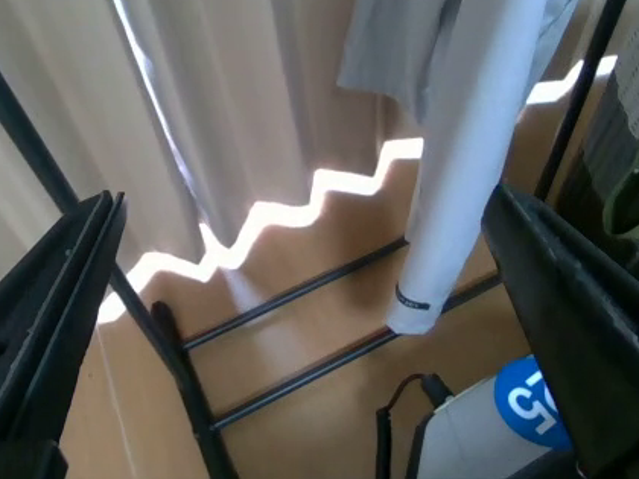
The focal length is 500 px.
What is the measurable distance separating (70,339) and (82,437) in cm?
88.7

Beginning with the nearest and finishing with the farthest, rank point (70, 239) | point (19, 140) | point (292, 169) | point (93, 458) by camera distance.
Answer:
point (70, 239)
point (19, 140)
point (93, 458)
point (292, 169)

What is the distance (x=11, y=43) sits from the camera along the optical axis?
2.008 feet

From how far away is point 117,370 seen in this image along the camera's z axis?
918 mm

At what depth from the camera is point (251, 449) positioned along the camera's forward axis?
32.50 inches

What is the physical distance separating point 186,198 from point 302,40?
349 millimetres

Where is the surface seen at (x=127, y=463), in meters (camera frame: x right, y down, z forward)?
(-0.328, 0.381, 0.823)

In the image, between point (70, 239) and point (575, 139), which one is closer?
point (70, 239)

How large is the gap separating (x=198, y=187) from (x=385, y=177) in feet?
1.472

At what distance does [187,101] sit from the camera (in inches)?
30.37

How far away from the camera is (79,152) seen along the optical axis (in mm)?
786

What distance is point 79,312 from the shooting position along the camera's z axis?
0.115 m

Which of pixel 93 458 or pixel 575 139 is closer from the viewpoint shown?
pixel 93 458

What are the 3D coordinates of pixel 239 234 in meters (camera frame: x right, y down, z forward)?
(-0.175, -0.011, 1.067)

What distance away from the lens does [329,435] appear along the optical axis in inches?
32.84

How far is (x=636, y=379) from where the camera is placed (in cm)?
10.3

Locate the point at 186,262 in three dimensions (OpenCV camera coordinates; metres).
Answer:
(-0.285, 0.048, 1.038)

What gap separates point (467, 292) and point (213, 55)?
62.1cm

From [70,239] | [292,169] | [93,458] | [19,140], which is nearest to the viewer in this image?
[70,239]

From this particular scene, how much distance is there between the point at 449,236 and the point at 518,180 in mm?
689

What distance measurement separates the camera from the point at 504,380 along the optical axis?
1.858 feet

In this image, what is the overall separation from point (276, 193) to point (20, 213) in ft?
1.630
